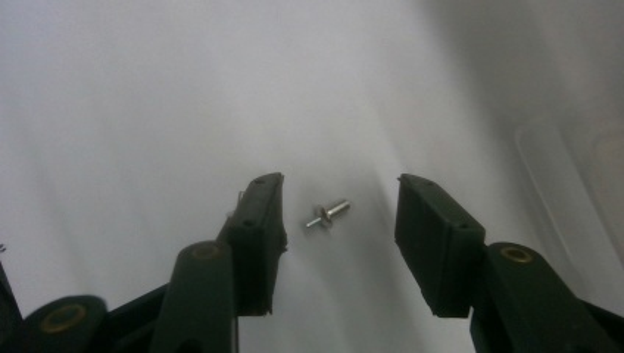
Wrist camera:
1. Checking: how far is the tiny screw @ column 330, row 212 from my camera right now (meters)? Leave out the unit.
0.117
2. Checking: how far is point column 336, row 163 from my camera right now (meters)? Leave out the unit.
0.118
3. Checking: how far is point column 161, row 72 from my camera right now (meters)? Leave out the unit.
0.119
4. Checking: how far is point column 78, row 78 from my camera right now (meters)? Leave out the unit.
0.119
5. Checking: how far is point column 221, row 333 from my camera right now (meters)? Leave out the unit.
0.050
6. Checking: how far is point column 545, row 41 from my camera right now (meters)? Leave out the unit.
0.120
